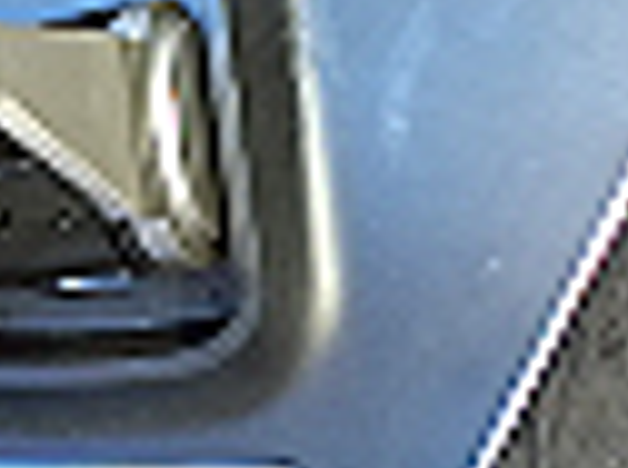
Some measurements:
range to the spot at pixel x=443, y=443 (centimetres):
40.2
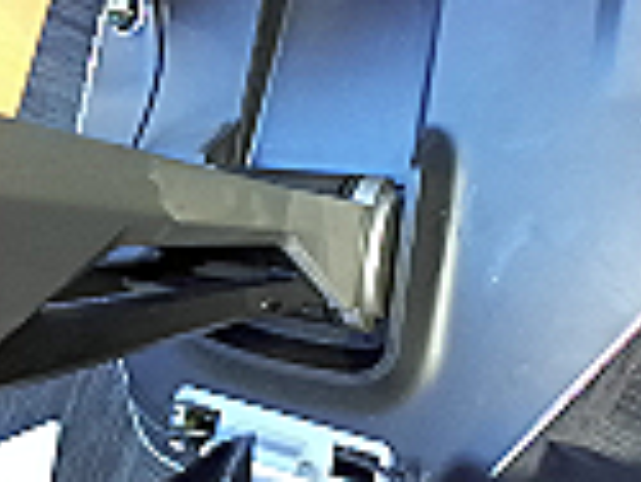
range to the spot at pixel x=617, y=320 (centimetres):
32.6
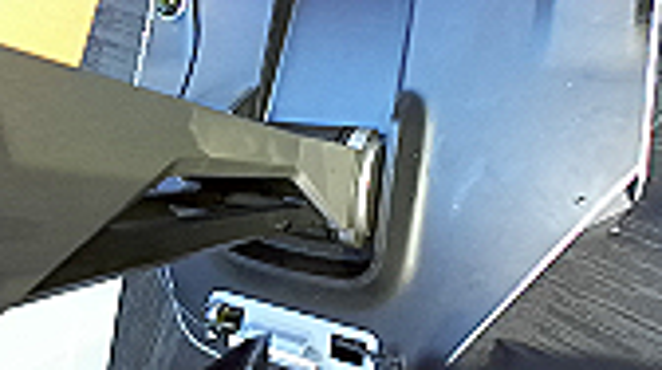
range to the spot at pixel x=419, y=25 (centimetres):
39.6
